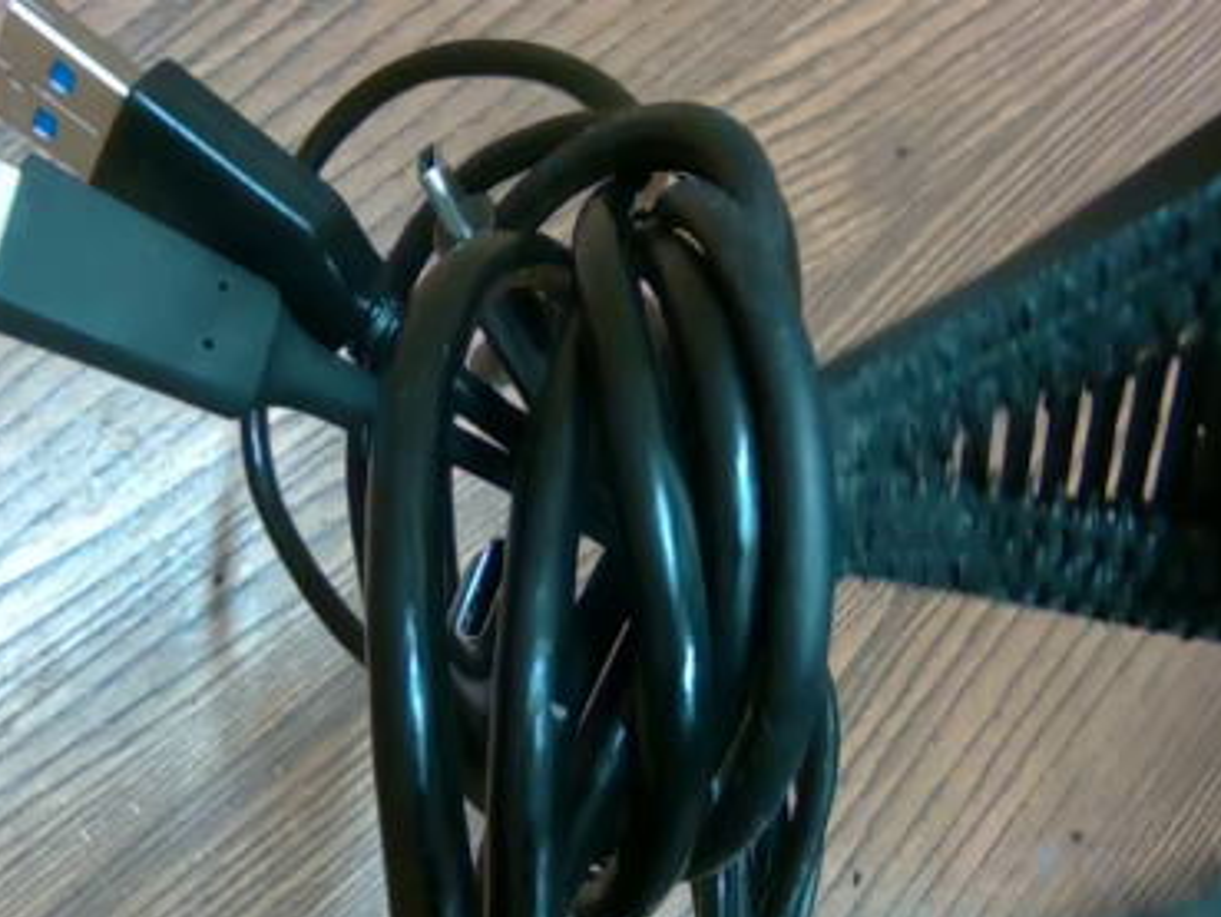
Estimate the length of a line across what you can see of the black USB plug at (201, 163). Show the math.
Physical size ≈ 1.1 cm
Edges: (164, 219), (235, 115)
Size in pixels = √((235 - 164)² + (219 - 115)²) = 126 px
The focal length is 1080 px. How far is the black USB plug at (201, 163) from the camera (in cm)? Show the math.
Depth = focal length × physical size / size in pixels = 1080 × 1.1 / 126 = 9.4 cm
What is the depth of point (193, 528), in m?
0.278
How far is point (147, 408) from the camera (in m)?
0.279
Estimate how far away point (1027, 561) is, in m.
0.122
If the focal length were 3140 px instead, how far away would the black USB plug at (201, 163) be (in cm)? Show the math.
Depth = focal length × physical size / size in pixels = 3140 × 1.1 / 126 = 27.4 cm
